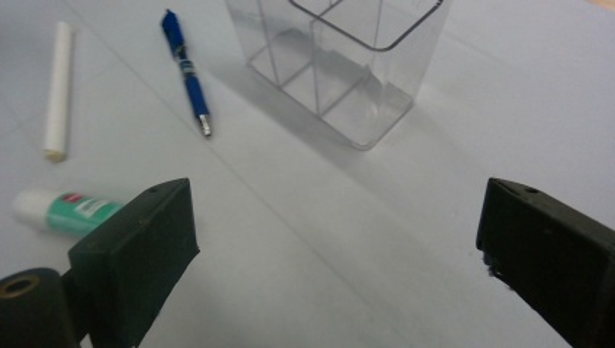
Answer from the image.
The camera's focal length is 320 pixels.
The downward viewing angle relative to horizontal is 64 deg.
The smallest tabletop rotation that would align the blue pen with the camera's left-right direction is 65 deg.
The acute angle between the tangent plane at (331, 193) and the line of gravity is 90 deg.
